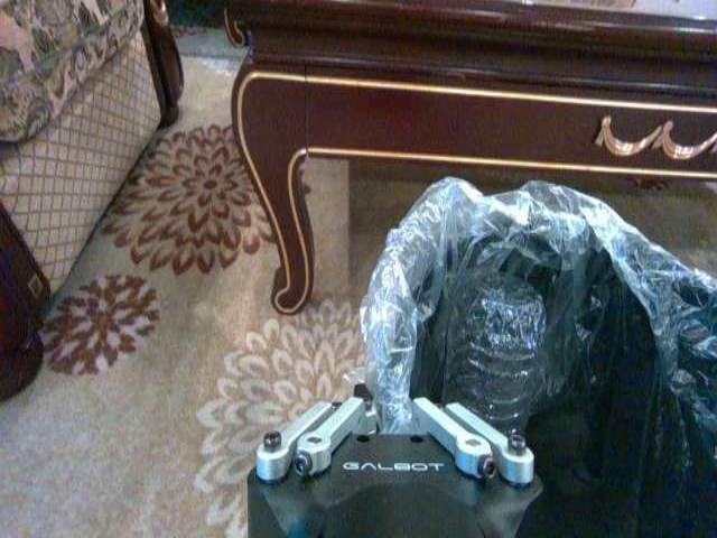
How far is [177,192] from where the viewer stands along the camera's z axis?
1.039 metres

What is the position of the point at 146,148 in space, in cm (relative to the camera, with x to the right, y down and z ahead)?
(-66.7, -27.7, 110.9)

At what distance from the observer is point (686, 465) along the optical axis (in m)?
0.202

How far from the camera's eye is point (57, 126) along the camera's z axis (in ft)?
2.385

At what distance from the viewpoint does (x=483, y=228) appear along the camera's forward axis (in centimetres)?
19.9

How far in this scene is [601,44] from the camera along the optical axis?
540 mm

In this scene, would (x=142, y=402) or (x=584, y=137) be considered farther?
(x=142, y=402)

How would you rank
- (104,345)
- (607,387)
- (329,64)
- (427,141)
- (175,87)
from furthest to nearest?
(175,87) > (104,345) > (427,141) > (329,64) > (607,387)

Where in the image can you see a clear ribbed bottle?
(499, 335)

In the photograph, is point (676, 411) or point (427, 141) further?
point (427, 141)

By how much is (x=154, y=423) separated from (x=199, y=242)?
382 mm

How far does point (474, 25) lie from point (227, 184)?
0.799 m

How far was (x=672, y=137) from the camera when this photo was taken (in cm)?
63.4

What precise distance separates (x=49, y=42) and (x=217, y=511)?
0.673 m

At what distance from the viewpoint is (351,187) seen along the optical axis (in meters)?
1.118

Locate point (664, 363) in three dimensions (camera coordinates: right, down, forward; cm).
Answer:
(16.8, 4.0, 20.1)

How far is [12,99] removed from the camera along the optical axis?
0.593 meters

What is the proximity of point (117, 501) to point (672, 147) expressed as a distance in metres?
1.049
